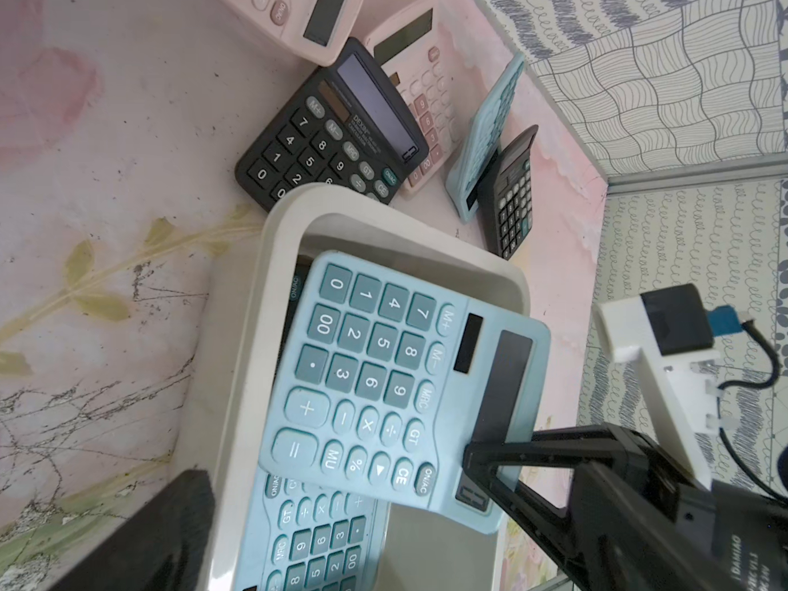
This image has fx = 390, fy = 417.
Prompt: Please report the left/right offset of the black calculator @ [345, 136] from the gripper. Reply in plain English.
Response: Roughly 40 mm to the left.

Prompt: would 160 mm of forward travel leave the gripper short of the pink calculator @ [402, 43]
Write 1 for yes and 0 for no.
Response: 1

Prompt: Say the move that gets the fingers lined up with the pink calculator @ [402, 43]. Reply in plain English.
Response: Translate 9 mm to the right and 103 mm up.

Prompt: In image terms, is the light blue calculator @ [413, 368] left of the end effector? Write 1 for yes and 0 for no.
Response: 0

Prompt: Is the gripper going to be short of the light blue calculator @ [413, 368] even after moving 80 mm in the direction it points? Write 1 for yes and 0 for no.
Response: 1

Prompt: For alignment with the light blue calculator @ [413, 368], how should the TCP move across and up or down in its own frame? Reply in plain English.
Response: The alignment correction needed for the light blue calculator @ [413, 368] in the tool frame is 12 mm to the right and 58 mm down.

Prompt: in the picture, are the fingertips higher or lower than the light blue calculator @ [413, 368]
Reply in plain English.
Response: The fingertips are lower in the picture.

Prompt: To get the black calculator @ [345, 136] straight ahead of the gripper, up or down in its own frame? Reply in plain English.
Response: To aim directly at the black calculator @ [345, 136], the end effector must shift, in its own frame, up.

